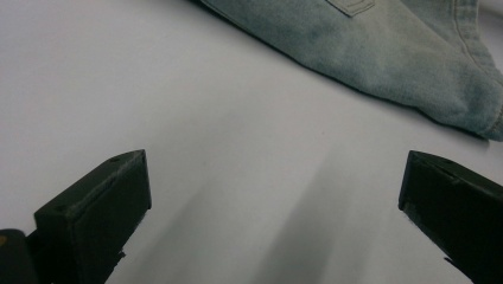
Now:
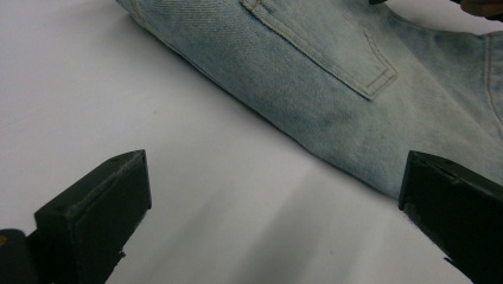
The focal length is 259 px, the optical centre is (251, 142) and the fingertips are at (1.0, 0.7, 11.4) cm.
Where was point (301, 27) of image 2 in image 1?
out of view
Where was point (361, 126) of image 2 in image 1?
[343, 38]
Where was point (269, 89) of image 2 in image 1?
[265, 6]
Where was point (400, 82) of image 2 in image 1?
[377, 9]
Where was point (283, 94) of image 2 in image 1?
[276, 10]
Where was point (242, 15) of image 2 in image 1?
out of view
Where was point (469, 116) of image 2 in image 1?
[435, 34]
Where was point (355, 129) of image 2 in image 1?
[338, 40]
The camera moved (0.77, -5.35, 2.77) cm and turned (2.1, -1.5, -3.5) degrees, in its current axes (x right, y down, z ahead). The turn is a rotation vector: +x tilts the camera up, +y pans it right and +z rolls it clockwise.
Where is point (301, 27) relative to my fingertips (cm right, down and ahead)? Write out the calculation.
Match in image 1: out of view, so can't triangulate
Depth by eye: about 15.3 cm
Right of the camera = (x - centre x) * depth / focal length = (301 - 251) * 15.3 / 259 = 3.0 cm
Down from the camera = (y - centre y) * depth / focal length = (27 - 142) * 15.3 / 259 = -6.8 cm
Offset = (right, down, depth) - fingertips = (3.0, -6.8, 15.3) - (1.0, 0.7, 11.4) = (2.0, -7.5, 3.9) cm
Between the fingers? no
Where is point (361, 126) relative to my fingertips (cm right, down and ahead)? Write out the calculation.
Match in image 1: (343, 38)
Lens distortion: small
Corrected for the turn = (343, 38) rotated by (-2.1, 1.5, 3.5) degrees = (355, 54)
Disparity in y = 54 - 126 = -72 px
Pixels from centre = 54 - 142 = -88 px
Depth = (focal length * move down - pixels from centre * move ahead) / disparity = (259 * (-5.35) - (-88) * 2.77) / (-72) = (-1385.65 - (-243.76)) / (-72) = -1141.89 / (-72) = 15.9 cm
Right of the camera = (x - centre x) * depth / focal length = (361 - 251) * 15.9 / 259 = 6.8 cm
Down from the camera = (y - centre y) * depth / focal length = (126 - 142) * 15.9 / 259 = -1.0 cm
Offset = (right, down, depth) - fingertips = (6.8, -1.0, 15.9) - (1.0, 0.7, 11.4) = (5.8, -1.7, 4.5) cm
Between the fingers? no
